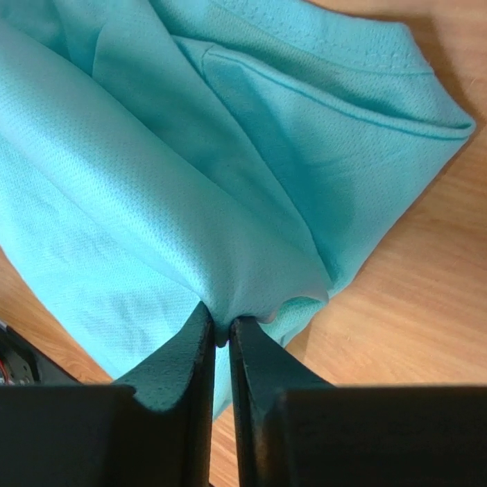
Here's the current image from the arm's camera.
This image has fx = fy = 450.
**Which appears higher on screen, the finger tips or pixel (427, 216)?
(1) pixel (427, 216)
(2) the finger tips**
(1)

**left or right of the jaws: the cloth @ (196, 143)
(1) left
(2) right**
(1)

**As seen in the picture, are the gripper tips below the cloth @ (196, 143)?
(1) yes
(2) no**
(1)

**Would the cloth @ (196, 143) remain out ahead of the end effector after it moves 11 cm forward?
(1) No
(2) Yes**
(1)

